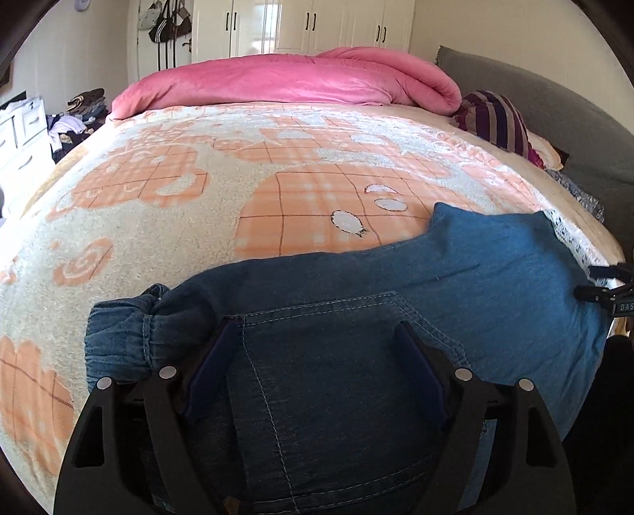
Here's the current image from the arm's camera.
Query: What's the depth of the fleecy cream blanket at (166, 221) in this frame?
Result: Around 17.8 centimetres.
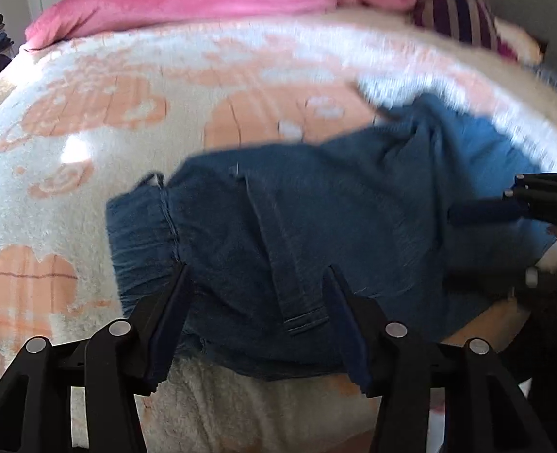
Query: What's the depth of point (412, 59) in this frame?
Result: Around 51.6 centimetres.
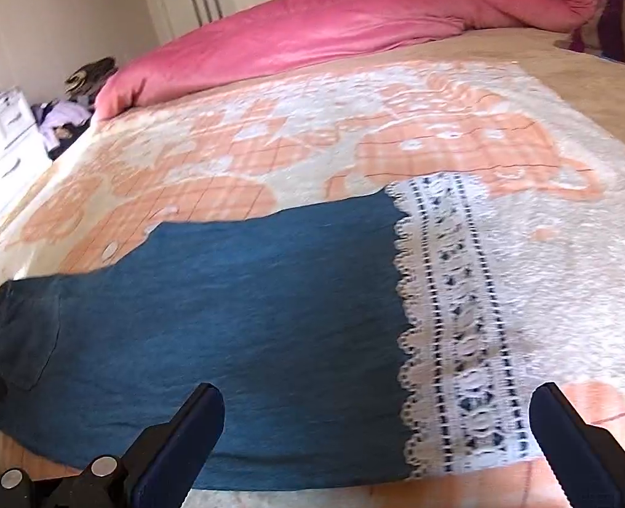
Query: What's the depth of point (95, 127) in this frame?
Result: Around 104.8 centimetres.
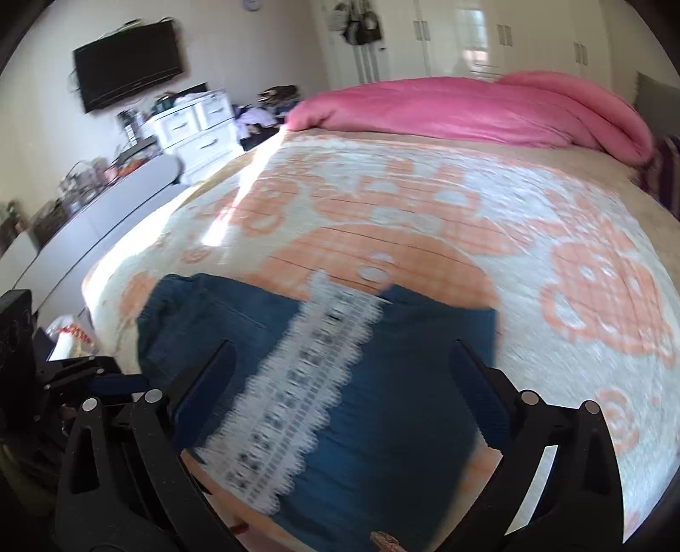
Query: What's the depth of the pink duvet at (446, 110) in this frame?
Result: Around 64.3 centimetres.
